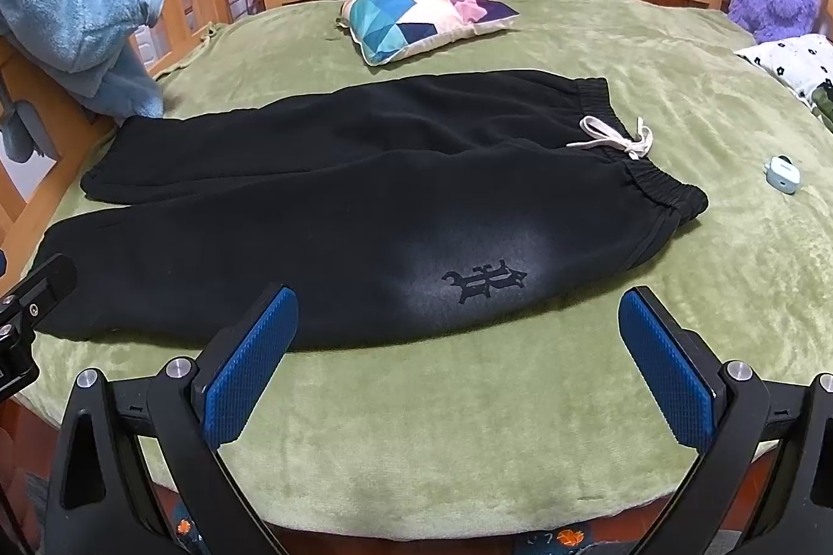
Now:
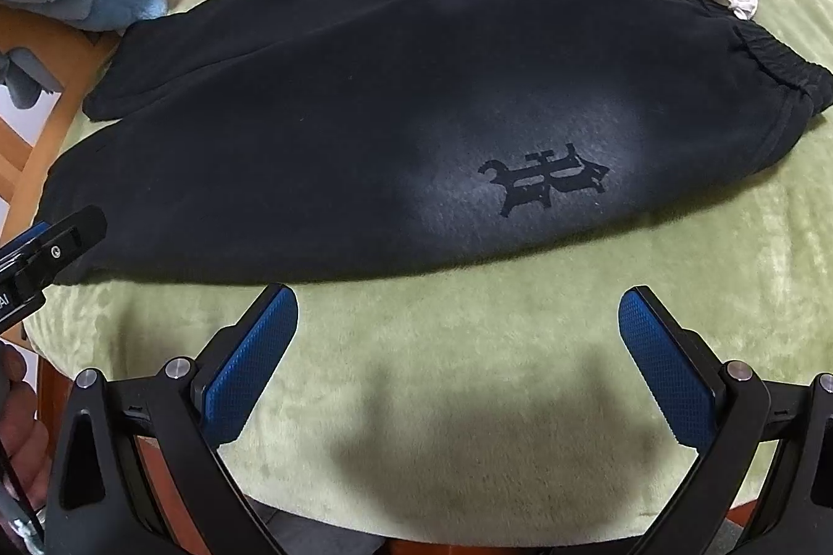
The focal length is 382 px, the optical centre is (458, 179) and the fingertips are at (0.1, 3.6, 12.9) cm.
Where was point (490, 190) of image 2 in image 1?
[451, 289]
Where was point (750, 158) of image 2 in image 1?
[626, 260]
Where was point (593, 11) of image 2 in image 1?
[521, 166]
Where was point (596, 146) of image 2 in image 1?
[519, 260]
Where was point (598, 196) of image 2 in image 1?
[520, 289]
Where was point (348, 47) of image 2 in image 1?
[347, 187]
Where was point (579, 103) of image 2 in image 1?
[510, 233]
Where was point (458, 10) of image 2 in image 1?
[426, 166]
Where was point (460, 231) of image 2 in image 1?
[435, 313]
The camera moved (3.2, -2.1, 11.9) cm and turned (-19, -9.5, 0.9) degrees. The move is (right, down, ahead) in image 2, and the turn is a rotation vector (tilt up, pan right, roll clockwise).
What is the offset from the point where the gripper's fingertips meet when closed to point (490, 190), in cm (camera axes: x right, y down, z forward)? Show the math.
In image 1: (451, 289)
Lens distortion: too large to triangulate
Estimated depth ~ 21.4 cm
Right of the camera = (x - centre x) * depth / focal length = (490 - 458) * 21.4 / 382 = 1.8 cm
Down from the camera = (y - centre y) * depth / focal length = (190 - 179) * 21.4 / 382 = 0.6 cm
Offset = (right, down, depth) - fingertips = (1.8, 0.6, 21.4) - (0.1, 3.6, 12.9) = (1.7, -3.0, 8.5) cm
Is that point where the fingertips would close? no
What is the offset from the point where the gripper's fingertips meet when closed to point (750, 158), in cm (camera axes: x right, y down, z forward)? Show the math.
In image 1: (626, 260)
Lens distortion: too large to triangulate
Estimated depth ~ 18.4 cm
Right of the camera ~ 18.0 cm
Down from the camera ~ -1.3 cm
Offset = (right, down, depth) - fingertips = (18.0, -1.3, 18.4) - (0.1, 3.6, 12.9) = (17.9, -4.9, 5.5) cm
Is that point where the fingertips would close? no
